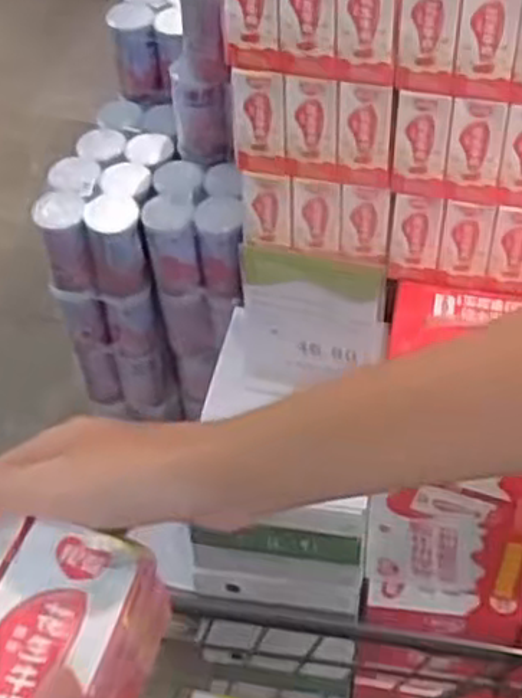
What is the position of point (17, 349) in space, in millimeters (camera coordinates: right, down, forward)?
(-453, -11, 1816)

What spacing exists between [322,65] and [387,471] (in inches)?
22.48

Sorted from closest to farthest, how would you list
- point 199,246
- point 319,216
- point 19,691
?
point 19,691 < point 319,216 < point 199,246

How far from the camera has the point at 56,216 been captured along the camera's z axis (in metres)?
1.144

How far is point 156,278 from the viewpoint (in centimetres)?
122.4

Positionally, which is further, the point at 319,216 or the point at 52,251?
the point at 52,251

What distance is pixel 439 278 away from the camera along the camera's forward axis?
3.434ft

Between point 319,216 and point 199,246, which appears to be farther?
point 199,246

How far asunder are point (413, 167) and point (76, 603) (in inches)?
25.60

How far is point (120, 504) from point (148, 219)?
30.42 inches

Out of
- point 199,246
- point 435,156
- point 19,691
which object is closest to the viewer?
point 19,691

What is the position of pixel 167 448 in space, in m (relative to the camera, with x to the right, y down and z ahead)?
(-0.038, 0.040, 0.404)

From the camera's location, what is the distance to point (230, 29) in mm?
859

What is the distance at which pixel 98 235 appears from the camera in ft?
3.766

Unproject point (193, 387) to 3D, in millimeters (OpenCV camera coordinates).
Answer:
(-98, 52, 1426)

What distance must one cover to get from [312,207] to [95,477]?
66.3 centimetres

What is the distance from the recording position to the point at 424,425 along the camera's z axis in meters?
0.391

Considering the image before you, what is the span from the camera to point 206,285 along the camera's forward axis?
119.4cm

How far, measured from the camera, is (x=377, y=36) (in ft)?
2.711

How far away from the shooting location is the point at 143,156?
47.73 inches

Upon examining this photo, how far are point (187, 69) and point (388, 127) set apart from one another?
0.301 meters

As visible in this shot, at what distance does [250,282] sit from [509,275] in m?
0.302
